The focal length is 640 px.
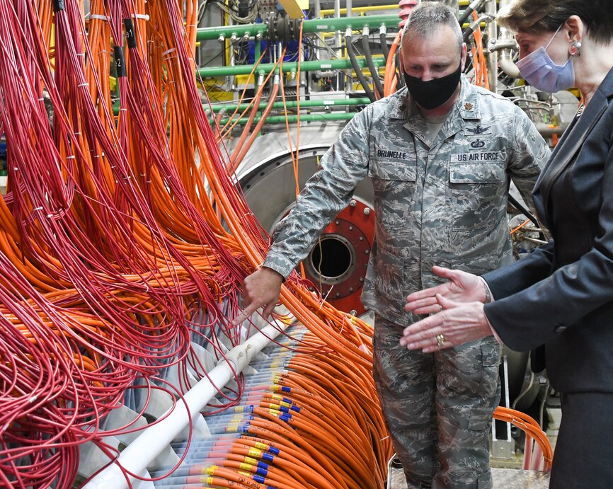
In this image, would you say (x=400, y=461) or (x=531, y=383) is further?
(x=531, y=383)

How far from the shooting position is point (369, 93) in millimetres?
3598

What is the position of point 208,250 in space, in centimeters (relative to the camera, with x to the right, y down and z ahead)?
(-36, 2, 238)

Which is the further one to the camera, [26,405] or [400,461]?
[400,461]

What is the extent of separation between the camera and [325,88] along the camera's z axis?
480 centimetres

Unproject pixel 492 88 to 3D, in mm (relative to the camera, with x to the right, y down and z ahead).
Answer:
(1076, -905, 3710)

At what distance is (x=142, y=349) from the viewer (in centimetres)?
160

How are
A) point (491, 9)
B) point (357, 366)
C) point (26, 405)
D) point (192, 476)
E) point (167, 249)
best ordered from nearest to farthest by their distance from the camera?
1. point (26, 405)
2. point (192, 476)
3. point (167, 249)
4. point (357, 366)
5. point (491, 9)

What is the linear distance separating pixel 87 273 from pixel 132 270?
240 millimetres

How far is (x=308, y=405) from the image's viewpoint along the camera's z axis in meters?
2.25

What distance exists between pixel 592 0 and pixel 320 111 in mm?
2772

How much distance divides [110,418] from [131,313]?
278 mm

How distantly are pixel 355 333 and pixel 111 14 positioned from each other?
1.58 m

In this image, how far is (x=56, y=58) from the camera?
76.3 inches

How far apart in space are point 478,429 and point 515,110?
0.94 metres

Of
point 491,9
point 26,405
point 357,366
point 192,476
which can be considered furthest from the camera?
point 491,9

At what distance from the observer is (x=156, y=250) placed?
7.12ft

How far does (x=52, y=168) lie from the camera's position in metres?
1.75

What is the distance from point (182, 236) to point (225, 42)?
2057 millimetres

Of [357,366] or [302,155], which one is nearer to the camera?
[357,366]

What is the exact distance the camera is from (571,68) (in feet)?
4.26

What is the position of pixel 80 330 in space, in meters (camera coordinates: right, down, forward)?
(-0.52, 0.20, 1.50)

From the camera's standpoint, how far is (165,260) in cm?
204
